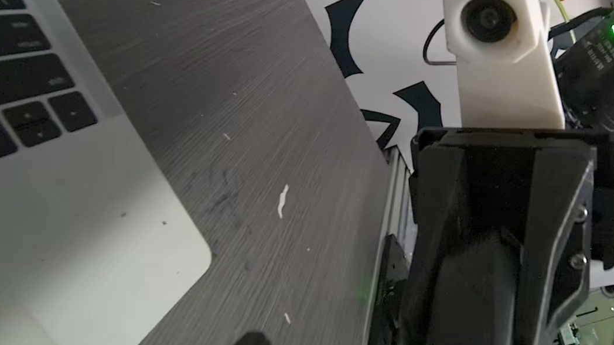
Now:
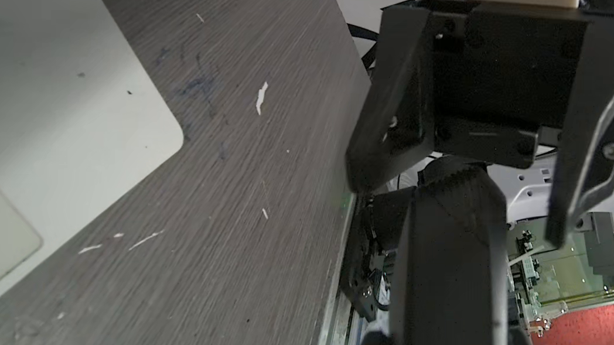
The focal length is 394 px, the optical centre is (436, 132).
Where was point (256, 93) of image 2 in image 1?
[278, 197]
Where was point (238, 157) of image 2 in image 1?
[262, 264]
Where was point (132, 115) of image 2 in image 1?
[165, 242]
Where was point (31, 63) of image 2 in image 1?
[82, 212]
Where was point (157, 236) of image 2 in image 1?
out of view
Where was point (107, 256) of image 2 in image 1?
out of view
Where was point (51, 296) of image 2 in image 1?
out of view
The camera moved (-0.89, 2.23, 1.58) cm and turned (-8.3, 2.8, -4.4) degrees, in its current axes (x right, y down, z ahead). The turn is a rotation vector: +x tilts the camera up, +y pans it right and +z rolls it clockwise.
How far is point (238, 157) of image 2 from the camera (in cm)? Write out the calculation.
Match in image 1: (262, 264)
Lens distortion: small, but non-square pixels can throw off triangulation
Depth by eye ≈ 28.7 cm
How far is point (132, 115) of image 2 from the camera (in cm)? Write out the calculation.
Match in image 1: (165, 242)
Lens distortion: small, but non-square pixels can throw off triangulation
Depth by eye ≈ 20.4 cm
